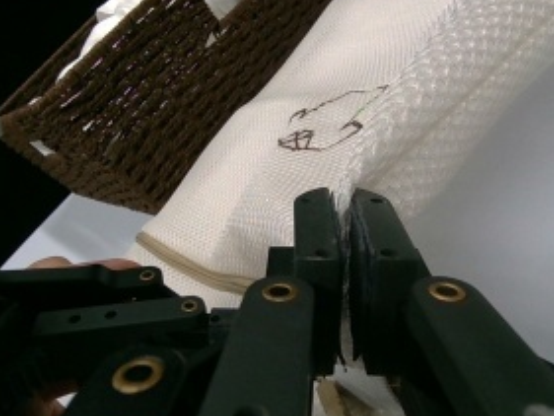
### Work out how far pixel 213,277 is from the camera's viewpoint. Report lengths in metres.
The camera is 0.254 metres from pixel 213,277.

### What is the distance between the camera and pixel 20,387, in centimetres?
Its depth is about 11.3 centimetres.

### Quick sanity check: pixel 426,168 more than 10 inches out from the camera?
No.

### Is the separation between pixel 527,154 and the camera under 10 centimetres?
No.

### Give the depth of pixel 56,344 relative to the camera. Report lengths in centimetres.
Close to 11.9 centimetres.

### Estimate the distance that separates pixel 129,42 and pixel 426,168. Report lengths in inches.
About 9.8 inches apart.

